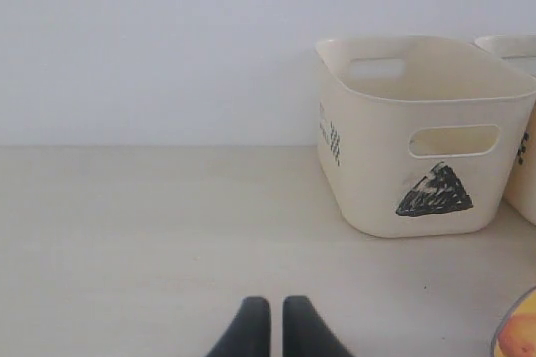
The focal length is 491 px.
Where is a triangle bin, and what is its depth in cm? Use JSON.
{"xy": [416, 129], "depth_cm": 40.1}
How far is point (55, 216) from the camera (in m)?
0.522
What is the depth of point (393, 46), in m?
0.598
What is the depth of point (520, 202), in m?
0.510
